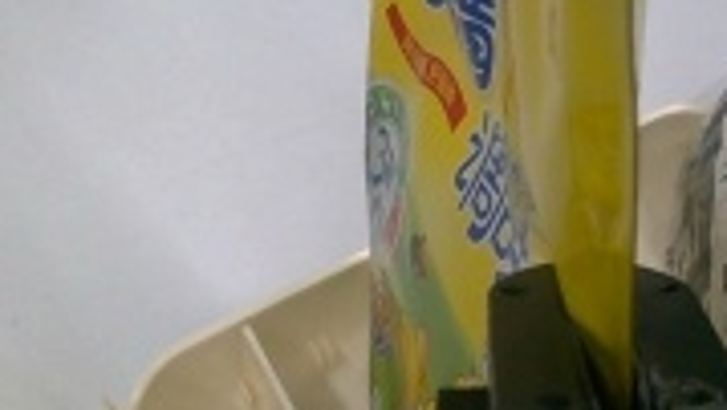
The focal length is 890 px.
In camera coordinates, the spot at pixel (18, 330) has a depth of 307 mm.
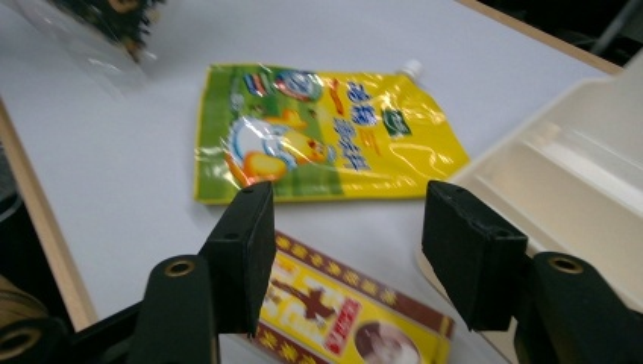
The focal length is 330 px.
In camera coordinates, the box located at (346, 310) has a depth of 168 mm.
